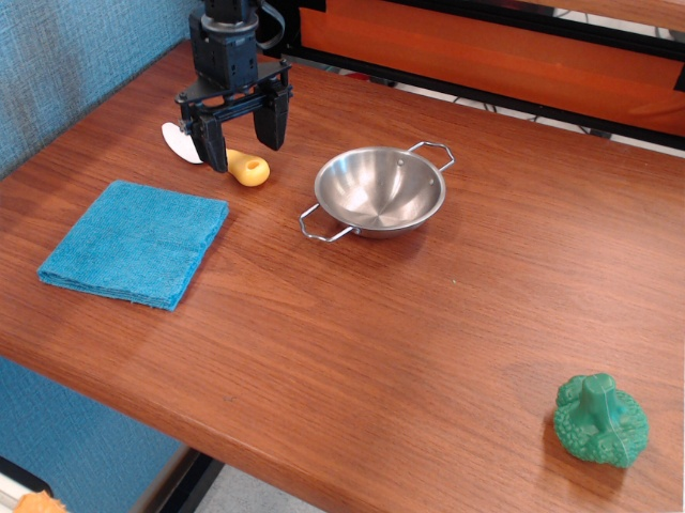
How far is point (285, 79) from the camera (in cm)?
51.7
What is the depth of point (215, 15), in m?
0.446
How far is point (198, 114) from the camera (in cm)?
47.2
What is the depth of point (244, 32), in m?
0.447
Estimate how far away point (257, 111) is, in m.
0.532
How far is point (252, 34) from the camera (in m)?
0.463
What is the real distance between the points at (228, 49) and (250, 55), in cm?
2.1
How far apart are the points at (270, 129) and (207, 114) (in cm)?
6.9
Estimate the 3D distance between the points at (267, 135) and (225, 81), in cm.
7.4
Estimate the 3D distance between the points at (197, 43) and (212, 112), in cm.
5.1
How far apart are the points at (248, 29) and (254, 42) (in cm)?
2.0
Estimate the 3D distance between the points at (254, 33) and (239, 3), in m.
0.029
